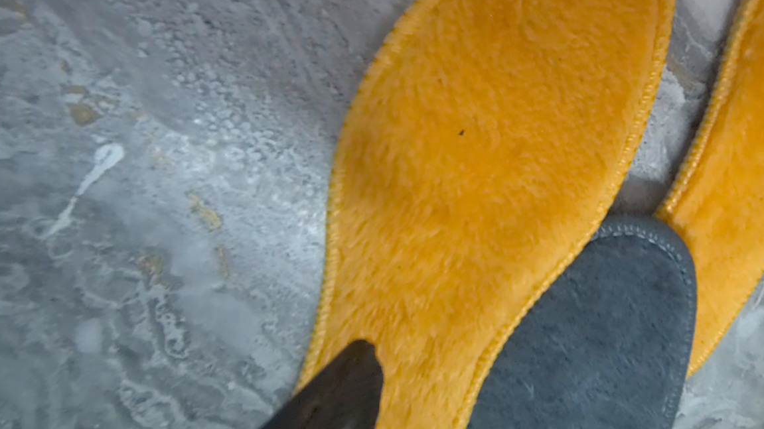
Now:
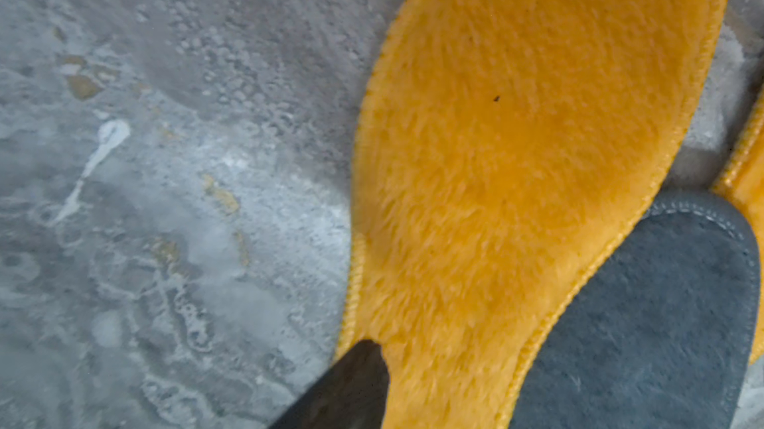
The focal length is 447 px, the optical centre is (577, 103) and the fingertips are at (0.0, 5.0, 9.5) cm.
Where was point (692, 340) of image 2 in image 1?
[636, 351]
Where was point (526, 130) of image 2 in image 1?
[487, 160]
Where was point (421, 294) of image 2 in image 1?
[387, 306]
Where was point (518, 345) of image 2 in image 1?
[475, 354]
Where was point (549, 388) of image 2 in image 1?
[505, 395]
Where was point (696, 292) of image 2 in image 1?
[639, 307]
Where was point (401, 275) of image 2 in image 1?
[369, 288]
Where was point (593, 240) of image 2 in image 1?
[546, 259]
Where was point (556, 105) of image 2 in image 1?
[515, 139]
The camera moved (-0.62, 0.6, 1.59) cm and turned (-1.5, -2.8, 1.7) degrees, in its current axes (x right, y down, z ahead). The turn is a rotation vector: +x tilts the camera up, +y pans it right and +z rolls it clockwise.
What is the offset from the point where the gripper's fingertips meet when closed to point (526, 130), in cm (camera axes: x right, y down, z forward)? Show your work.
Match in image 1: (487, 160)
Lens distortion: small, but non-square pixels can throw off triangulation
Depth by eye ~ 11.3 cm
Right of the camera = (x - centre x) * depth / focal length = (526 - 577) * 11.3 / 447 = -1.3 cm
Down from the camera = (y - centre y) * depth / focal length = (130 - 103) * 11.3 / 447 = 0.7 cm
Offset = (right, down, depth) - fingertips = (-1.3, 0.7, 11.3) - (0.0, 5.0, 9.5) = (-1.3, -4.3, 1.8) cm
Between the fingers? no
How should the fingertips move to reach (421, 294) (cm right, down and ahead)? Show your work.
Match in image 1: (387, 306)
Lens distortion: small
With the camera's turn undone = (387, 306) rotated by (1.5, 2.8, -1.7) degrees = (420, 293)
Shift in x = 420 - 421 = -1 px, too small to triangulate
Depth by eye ~ 11.8 cm
Right of the camera ~ -4.1 cm
Down from the camera ~ 4.7 cm
Offset = (right, down, depth) - fingertips = (-4.1, 4.7, 11.8) - (0.0, 5.0, 9.5) = (-4.1, -0.3, 2.3) cm
Between the fingers? no
